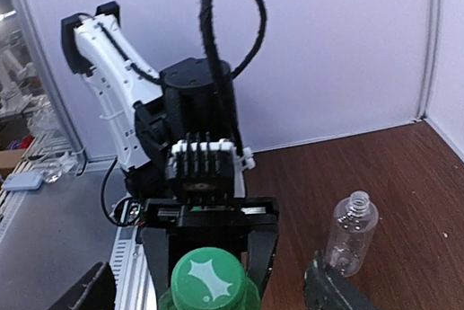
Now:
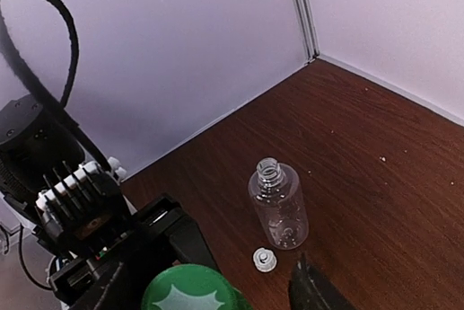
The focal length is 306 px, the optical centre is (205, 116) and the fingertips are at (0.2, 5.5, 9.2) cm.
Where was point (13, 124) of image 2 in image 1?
[196, 77]
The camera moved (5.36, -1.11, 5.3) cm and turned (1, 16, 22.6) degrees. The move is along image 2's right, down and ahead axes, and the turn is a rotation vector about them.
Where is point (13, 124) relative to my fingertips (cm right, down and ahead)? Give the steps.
Same point in image 1: (196, 77)
Lens distortion: too large to triangulate
Depth ≈ 18.1 cm
Right of the camera ≈ -13.1 cm
Down from the camera ≈ 0.5 cm
Offset = (right, down, depth) − fingertips = (-13.1, 0.5, 18.1) − (0.2, 5.5, 9.2) = (-13.3, -5.0, 8.9) cm
Would the fingertips close on that exact spot? no
